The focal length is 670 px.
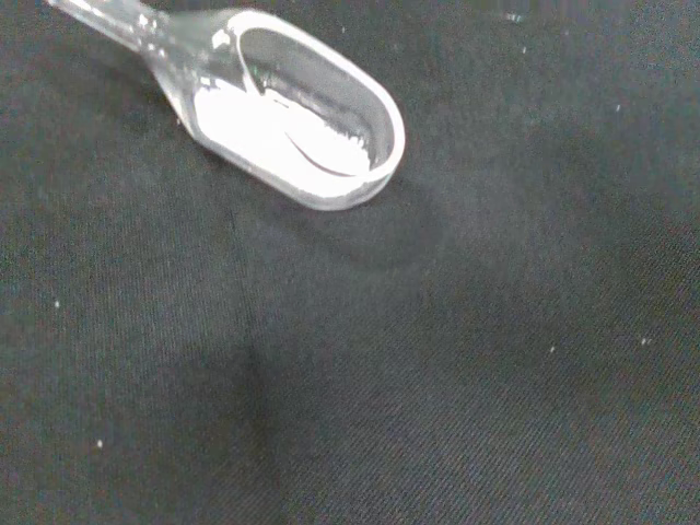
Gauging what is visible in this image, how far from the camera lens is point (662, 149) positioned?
7.95 inches

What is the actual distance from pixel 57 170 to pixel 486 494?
4.82 inches

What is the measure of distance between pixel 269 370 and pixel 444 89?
108mm

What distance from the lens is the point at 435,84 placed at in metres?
0.20

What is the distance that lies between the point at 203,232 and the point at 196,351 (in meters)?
0.03

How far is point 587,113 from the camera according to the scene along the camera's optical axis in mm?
206

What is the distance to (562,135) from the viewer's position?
0.652 feet

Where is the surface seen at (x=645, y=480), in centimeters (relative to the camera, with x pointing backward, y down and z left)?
(-14.0, 4.5, -6.1)

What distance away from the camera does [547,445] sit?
0.14m

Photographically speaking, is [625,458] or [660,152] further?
[660,152]

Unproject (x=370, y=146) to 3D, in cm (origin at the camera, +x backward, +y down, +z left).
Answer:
(-16.6, -2.9, -0.4)

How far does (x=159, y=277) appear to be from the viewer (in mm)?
150

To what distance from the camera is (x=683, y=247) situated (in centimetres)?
18.0

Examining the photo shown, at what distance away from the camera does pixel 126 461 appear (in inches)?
4.96

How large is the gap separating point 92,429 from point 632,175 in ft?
0.51

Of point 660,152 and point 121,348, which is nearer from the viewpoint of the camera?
point 121,348

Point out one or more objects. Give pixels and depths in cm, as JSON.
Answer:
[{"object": "weighing funnel", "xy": [291, 114], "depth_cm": 16.7}]
